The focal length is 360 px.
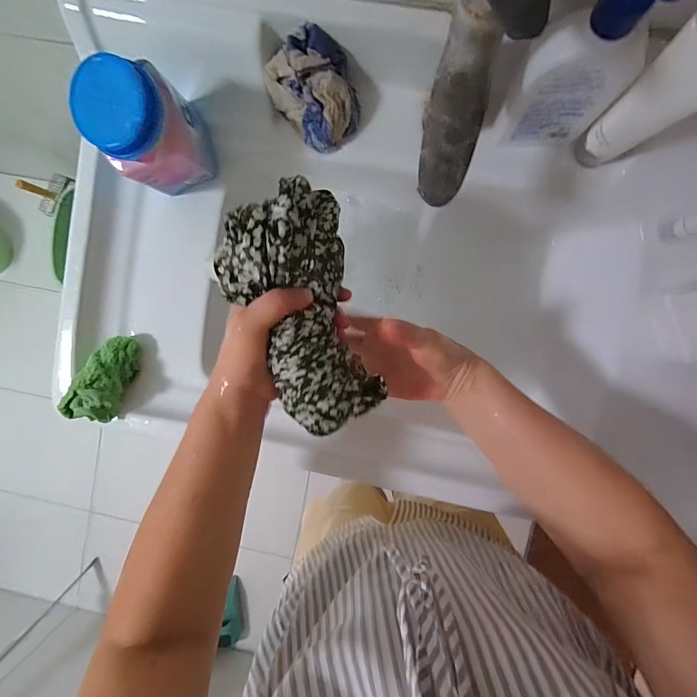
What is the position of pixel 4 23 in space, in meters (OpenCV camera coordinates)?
(-1.057, -0.998, 1.111)

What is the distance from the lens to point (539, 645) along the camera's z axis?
242 mm

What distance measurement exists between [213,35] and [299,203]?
0.789 ft

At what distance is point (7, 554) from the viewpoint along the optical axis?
4.922 ft

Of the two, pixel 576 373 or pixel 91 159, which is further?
pixel 576 373

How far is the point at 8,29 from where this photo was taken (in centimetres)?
112.5

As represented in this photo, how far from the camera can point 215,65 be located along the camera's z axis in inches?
15.00

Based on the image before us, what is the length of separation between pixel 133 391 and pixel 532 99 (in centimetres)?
51.6

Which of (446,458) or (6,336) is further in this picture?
(6,336)

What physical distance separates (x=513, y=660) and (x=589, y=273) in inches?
16.13

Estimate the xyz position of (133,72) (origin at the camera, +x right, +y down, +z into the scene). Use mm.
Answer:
(-176, -226, 296)

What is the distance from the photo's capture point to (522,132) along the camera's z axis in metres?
0.371

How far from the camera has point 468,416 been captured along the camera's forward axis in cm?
35.3

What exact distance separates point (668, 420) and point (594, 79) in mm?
357

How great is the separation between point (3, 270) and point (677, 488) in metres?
2.057

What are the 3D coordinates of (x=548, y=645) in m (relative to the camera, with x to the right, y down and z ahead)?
(0.134, 0.199, 0.242)

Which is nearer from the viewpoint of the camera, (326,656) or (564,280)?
(326,656)

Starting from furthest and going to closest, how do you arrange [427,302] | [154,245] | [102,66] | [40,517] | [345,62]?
1. [40,517]
2. [427,302]
3. [154,245]
4. [345,62]
5. [102,66]

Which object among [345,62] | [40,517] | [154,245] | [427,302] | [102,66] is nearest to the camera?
[102,66]

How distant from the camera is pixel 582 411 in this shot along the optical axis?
457 millimetres

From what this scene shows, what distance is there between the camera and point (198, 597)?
276mm

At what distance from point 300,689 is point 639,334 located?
0.460 m

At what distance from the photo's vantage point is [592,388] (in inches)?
17.66
